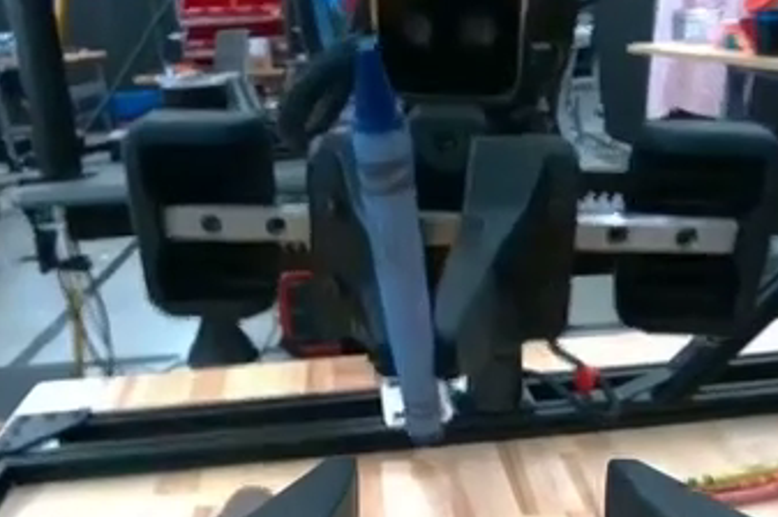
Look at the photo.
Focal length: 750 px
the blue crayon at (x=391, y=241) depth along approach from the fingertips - 3 cm
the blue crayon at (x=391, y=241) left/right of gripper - left
